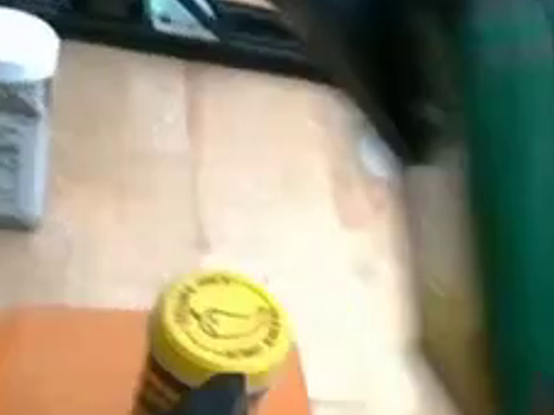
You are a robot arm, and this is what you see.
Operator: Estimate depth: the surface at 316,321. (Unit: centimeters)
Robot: Approximately 44.0 cm.
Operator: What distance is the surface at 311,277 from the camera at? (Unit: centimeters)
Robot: Approximately 46.5 cm.
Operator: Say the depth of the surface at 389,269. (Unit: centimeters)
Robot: Approximately 49.0 cm.
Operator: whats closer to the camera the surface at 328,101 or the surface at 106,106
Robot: The surface at 106,106.
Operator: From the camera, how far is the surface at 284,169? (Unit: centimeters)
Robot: Approximately 54.0 cm.
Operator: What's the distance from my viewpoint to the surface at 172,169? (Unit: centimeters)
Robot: Approximately 50.8 cm.
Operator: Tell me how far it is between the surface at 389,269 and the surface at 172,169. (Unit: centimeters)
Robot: Approximately 15.0 cm.
